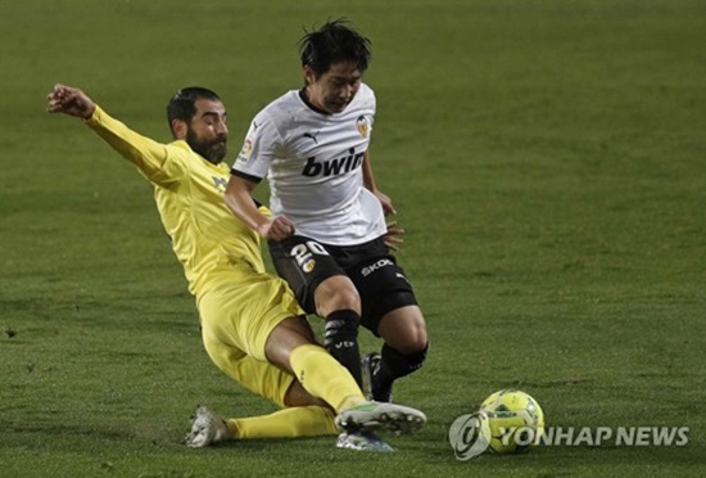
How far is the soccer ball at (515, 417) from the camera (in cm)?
1640.6
